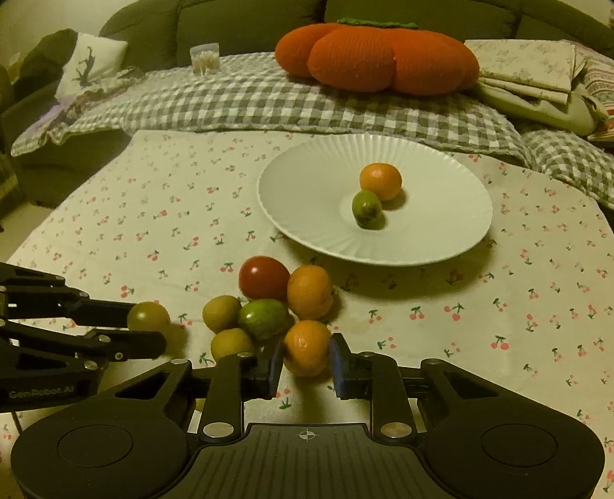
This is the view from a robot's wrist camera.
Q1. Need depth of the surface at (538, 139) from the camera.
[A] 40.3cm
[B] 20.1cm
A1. [A]

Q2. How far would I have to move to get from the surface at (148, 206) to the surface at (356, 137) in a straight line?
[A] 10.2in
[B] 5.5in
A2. [A]

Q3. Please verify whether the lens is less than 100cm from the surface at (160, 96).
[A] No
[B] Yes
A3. [B]

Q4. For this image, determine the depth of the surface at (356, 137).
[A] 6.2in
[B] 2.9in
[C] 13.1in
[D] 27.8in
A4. [C]

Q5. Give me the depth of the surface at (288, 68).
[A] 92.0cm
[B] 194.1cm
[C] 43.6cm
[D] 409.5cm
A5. [C]

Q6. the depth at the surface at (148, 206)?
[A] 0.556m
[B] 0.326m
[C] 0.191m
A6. [B]

